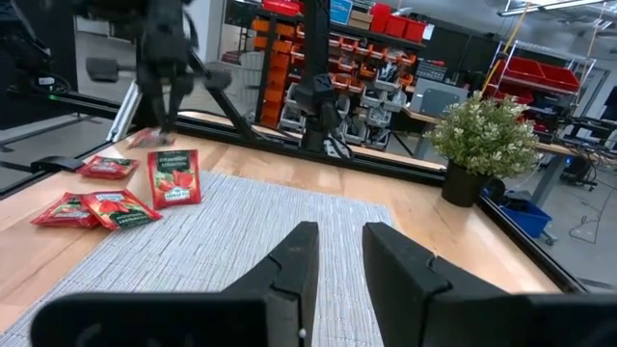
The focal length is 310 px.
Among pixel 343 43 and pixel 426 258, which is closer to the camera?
pixel 426 258

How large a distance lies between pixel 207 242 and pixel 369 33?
6.572 feet

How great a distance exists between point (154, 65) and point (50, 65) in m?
0.420

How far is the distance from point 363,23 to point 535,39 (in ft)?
10.481

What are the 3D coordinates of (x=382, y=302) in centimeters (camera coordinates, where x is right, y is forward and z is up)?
(2.0, 8.4, -3.5)

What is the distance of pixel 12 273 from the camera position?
27.0 centimetres

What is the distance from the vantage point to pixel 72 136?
8.086 feet

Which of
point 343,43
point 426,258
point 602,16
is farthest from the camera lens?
point 602,16

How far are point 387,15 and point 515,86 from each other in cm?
237.7

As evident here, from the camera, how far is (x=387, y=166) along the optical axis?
70.6 centimetres

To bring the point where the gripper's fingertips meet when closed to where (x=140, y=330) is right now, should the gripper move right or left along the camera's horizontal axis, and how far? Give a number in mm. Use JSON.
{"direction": "left", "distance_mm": 30}

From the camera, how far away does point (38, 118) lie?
2.423 meters

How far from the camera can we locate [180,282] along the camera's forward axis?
29.9 centimetres

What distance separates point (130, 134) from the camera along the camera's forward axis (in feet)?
1.996

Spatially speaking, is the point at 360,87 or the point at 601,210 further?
the point at 601,210

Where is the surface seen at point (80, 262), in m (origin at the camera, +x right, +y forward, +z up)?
(-0.220, 0.296, -0.084)

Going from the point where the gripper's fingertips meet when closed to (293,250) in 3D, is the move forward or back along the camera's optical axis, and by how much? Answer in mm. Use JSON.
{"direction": "back", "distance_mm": 31}

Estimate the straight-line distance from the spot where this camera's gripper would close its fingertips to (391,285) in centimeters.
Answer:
3.5

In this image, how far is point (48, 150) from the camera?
2.170 m

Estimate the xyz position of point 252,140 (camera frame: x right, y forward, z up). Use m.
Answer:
(-0.124, 0.672, 0.074)

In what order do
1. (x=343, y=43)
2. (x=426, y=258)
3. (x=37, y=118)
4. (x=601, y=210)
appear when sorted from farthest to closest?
(x=601, y=210), (x=37, y=118), (x=343, y=43), (x=426, y=258)

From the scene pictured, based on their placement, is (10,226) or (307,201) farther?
(307,201)

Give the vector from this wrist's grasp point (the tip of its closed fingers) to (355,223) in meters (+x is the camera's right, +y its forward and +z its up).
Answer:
(0.059, 0.368, -0.056)

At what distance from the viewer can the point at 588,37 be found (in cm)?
377.7

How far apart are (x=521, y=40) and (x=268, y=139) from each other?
4583mm

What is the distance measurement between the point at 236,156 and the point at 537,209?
8.716ft

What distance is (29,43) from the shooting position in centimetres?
57.0
